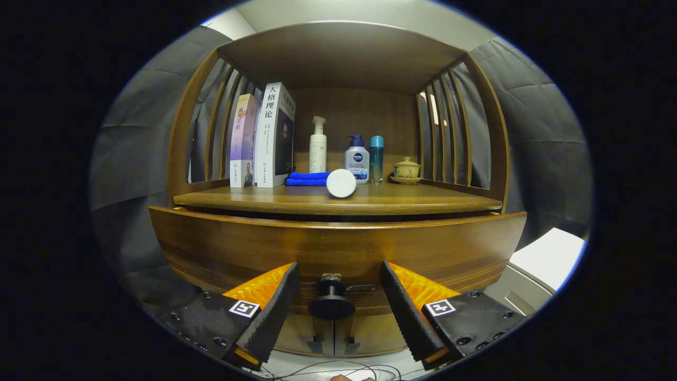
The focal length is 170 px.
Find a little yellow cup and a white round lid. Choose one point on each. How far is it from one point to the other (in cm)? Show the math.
Little yellow cup: at (406, 169), depth: about 42.6 cm
White round lid: at (340, 183), depth: about 21.0 cm
Gap in the image plane: about 18.0 cm
Depth gap = 42.6 - 21.0 = 21.6 cm
Total distance = sqrt(gap in the image plane^2 + depth gap^2) = sqrt(18.0^2 + 21.6^2) = 28.1 cm
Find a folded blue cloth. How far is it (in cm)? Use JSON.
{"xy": [307, 177], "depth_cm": 35.9}
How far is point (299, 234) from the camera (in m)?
0.14
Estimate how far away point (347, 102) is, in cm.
47.9
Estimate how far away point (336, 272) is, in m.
0.14
